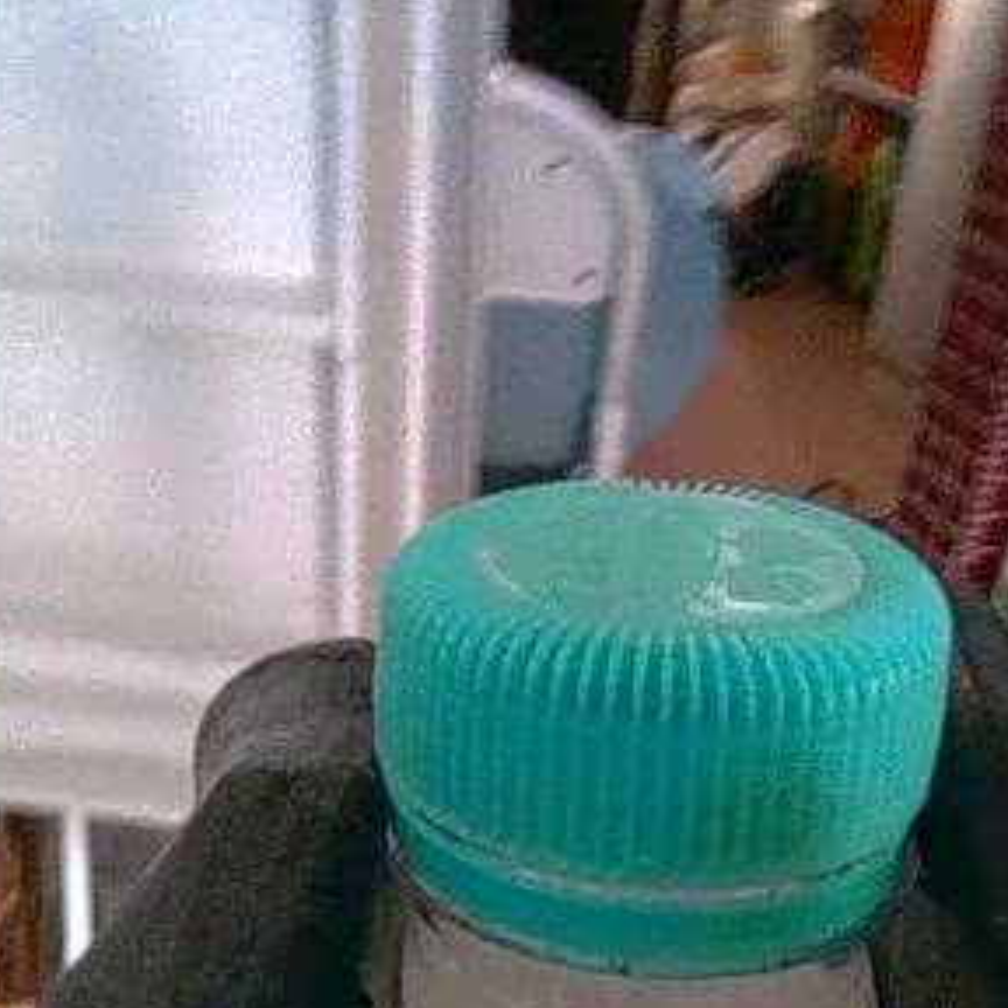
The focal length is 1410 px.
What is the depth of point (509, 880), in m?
0.070
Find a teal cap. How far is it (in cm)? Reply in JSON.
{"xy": [663, 698], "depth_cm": 6.4}
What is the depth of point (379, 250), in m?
0.680
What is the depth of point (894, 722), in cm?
6.7
